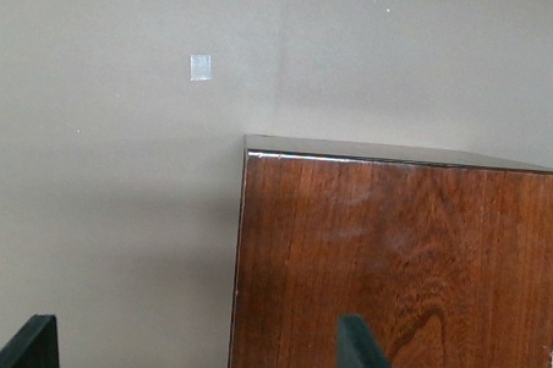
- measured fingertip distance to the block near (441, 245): 27 cm
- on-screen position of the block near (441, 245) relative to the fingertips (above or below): above
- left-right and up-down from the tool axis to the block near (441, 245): 17 cm to the right, 3 cm down
